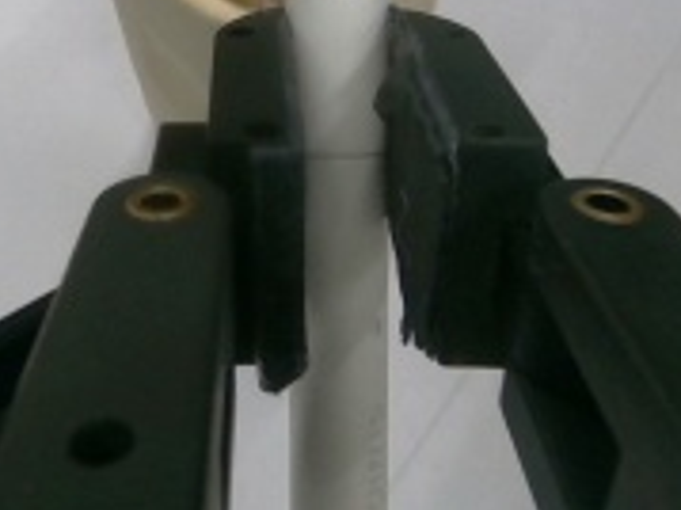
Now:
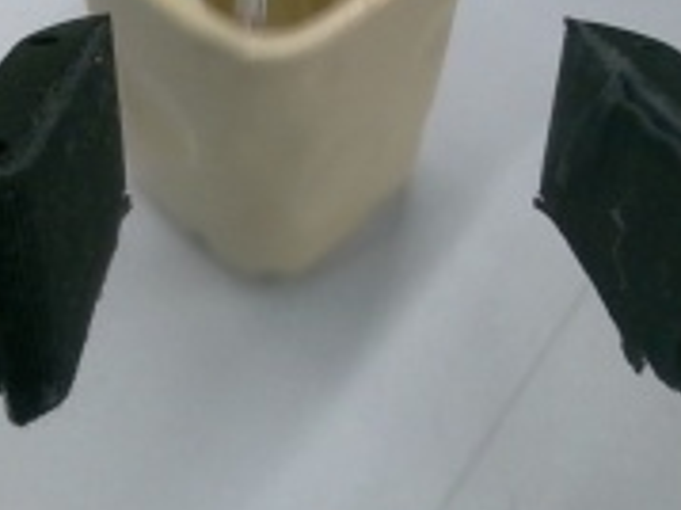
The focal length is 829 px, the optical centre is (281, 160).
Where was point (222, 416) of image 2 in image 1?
hidden
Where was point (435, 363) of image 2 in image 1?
hidden
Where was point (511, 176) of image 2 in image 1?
hidden
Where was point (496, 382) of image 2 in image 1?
hidden
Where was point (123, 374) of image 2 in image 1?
hidden
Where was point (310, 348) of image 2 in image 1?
hidden
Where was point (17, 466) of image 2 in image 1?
hidden
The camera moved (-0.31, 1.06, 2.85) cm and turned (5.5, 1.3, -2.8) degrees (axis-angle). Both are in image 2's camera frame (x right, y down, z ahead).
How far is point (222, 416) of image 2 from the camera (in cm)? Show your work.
In image 1: hidden, so can't triangulate
Depth by eye ~ 23.7 cm
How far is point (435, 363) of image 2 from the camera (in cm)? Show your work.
In image 1: hidden, so can't triangulate
Depth by eye ~ 24.6 cm
